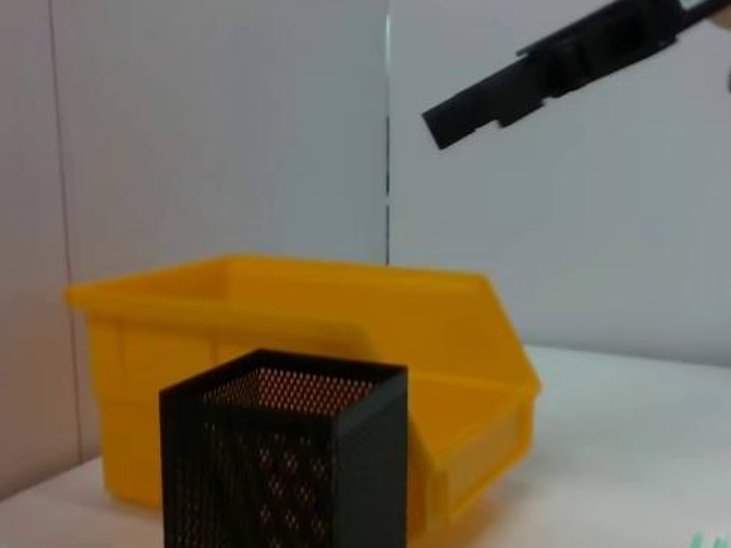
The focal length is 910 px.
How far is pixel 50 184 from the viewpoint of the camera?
0.539 meters

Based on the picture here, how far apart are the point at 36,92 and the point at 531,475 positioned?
1.176 feet

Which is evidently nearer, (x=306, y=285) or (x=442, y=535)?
(x=442, y=535)

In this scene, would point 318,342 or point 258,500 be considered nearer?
point 258,500

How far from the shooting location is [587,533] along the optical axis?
45.7 centimetres

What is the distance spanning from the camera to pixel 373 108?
2.813 ft

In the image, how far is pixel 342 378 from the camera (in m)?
0.377

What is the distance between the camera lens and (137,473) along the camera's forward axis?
0.490 meters

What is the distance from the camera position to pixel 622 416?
63.2 cm

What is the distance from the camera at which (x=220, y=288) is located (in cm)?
57.5

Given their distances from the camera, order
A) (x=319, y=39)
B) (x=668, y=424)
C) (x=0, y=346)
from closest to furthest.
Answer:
(x=0, y=346) < (x=668, y=424) < (x=319, y=39)

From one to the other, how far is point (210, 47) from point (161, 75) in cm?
5.7

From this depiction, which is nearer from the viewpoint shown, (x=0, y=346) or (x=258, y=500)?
(x=258, y=500)

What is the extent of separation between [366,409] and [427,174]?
56.0 centimetres

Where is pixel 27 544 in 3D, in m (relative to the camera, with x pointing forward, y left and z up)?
(0.459, 0.168, -0.135)

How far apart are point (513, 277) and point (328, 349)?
464 mm

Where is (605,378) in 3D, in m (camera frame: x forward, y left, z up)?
(0.728, -0.193, -0.084)

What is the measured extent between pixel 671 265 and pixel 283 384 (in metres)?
0.495

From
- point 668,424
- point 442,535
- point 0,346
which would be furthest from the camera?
point 668,424

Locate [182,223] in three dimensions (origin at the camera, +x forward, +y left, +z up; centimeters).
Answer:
(63.8, 12.7, 3.5)

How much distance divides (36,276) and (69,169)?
0.219 ft

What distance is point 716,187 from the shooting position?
2.479ft

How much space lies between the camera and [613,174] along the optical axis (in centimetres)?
78.9
